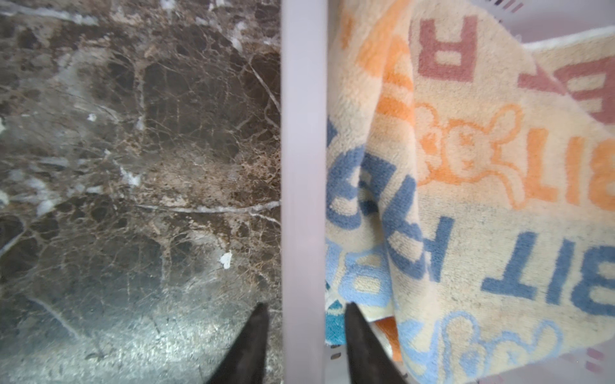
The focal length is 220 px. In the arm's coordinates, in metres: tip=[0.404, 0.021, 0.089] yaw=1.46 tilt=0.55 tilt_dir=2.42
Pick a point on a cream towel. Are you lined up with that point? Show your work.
Cream towel: at (466, 205)
Spot straight below the gripper: (271, 259)
Offset right in the image: about 0.107 m
Offset up in the image: about 0.041 m
Image right, in the arm's axes = (cos(yaw), sin(yaw)) = (cos(1.46), sin(1.46)) = (0.111, 0.994)
Image up, in the arm's axes = (-sin(yaw), cos(yaw)) = (-0.994, 0.111)
Move = offset right * image right + offset up * image up = 0.107 * (0.111, 0.994) + 0.041 * (-0.994, 0.111) = (-0.029, 0.111) m
Goal = tip + move = (0.404, 0.021) + (-0.029, 0.111) = (0.375, 0.132) m
Length of the move = sqrt((-0.029)^2 + 0.111^2) = 0.115 m
Lined up (within 0.02 m)? 0.115 >= 0.02, so no
